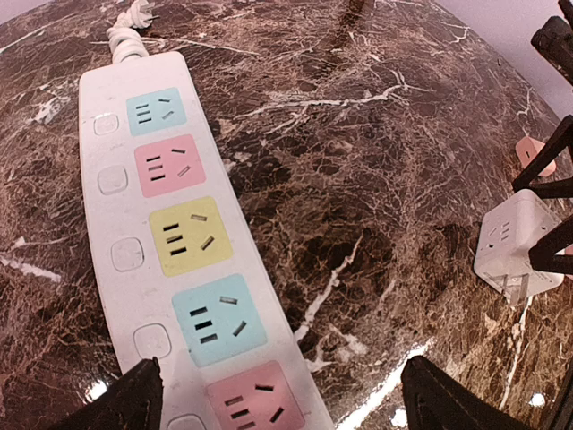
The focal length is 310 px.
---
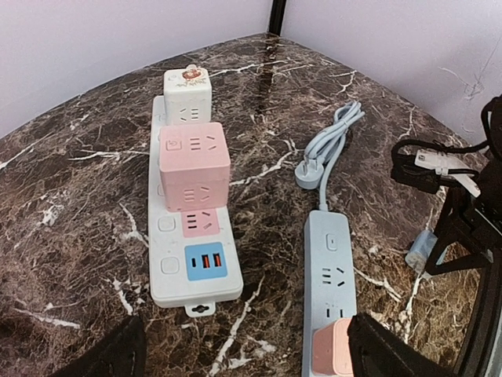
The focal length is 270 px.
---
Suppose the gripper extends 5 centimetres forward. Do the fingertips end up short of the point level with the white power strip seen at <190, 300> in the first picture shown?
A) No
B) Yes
A) No
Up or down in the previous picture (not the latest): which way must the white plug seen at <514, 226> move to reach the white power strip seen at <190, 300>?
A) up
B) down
B) down
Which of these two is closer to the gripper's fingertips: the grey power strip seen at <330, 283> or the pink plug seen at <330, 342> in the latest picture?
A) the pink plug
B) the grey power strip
A) the pink plug
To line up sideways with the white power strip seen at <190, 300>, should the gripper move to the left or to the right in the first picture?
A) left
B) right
A) left
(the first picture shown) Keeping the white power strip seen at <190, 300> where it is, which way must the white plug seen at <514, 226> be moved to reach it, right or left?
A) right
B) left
B) left
